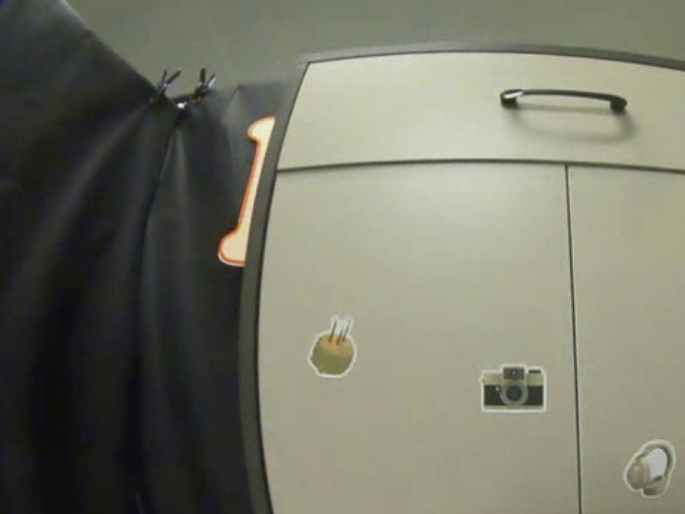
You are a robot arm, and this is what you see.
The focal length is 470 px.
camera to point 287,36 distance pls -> 213cm
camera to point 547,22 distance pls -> 179cm
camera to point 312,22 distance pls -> 201cm
